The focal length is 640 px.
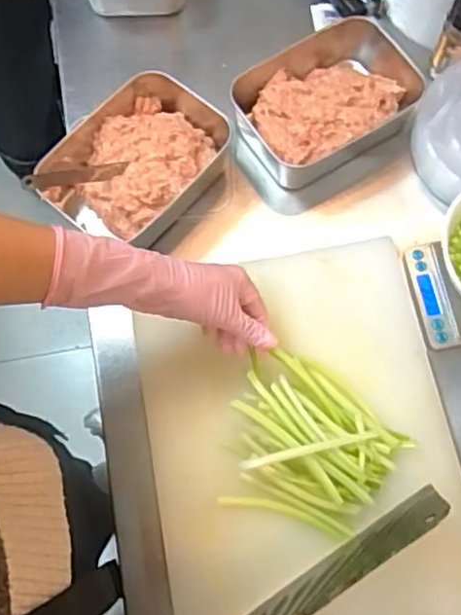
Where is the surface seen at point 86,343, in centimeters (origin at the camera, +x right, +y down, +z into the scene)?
(-32.1, 8.0, 143.9)

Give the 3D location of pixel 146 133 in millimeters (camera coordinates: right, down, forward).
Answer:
(-84, -174, 642)

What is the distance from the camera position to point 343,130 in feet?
2.137

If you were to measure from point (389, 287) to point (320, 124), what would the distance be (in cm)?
18.0

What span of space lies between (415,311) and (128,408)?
0.945ft

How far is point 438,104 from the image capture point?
679mm

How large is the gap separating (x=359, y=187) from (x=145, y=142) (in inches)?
9.48

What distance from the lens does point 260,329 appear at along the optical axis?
1.805 feet

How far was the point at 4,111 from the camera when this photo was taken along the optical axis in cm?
129.3

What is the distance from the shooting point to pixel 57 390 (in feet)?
4.751

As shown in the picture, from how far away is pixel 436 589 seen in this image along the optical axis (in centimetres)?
54.3

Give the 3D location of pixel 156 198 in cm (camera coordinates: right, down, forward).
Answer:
(-7.1, -10.5, 62.1)

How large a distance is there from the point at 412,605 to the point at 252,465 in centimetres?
17.6

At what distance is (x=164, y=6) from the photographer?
732 mm

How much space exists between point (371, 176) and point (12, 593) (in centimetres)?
53.9

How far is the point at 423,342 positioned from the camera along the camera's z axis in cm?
61.3

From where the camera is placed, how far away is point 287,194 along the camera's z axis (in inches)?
26.57
